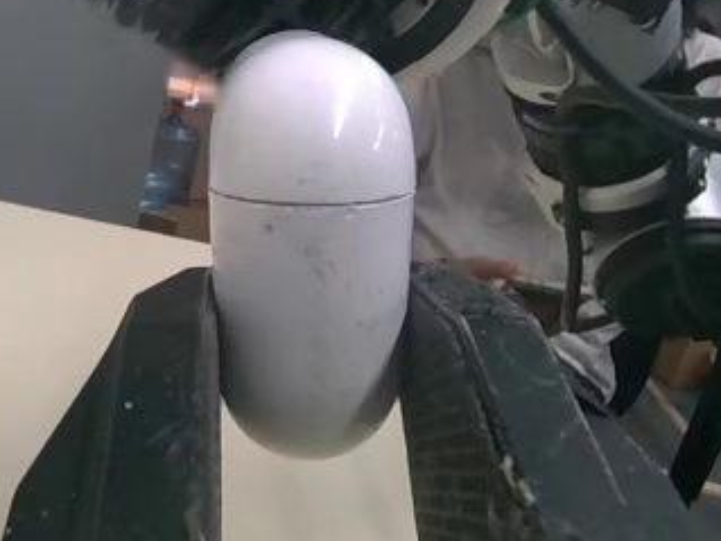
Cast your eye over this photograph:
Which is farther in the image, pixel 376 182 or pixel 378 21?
pixel 378 21

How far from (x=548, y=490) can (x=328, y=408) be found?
2.7cm

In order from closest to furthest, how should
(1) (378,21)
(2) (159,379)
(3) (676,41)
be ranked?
1. (2) (159,379)
2. (1) (378,21)
3. (3) (676,41)

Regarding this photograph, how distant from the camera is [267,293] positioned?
0.084 metres

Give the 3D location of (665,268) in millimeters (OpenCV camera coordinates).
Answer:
(109, -1, 338)

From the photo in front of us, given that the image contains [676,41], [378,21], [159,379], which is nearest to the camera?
[159,379]

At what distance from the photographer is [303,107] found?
83 millimetres

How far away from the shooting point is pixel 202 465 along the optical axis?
0.220 ft

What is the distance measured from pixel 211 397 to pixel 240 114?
2.7 centimetres

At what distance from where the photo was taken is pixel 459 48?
186 millimetres

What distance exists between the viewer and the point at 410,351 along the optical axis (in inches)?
3.46

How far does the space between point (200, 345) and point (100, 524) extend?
0.071ft

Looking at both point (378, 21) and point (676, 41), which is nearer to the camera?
point (378, 21)

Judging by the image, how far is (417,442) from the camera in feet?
0.275

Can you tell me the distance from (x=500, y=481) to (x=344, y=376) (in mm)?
24

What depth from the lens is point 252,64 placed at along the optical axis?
0.087m

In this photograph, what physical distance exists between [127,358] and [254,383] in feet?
0.046

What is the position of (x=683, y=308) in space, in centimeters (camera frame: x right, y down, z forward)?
(11.7, 1.4, 34.3)

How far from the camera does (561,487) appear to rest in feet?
0.210

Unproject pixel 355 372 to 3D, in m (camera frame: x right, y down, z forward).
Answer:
(-0.001, 0.010, 0.085)

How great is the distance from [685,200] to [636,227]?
2.3 cm

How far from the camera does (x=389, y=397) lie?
90 mm

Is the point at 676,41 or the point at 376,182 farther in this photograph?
the point at 676,41
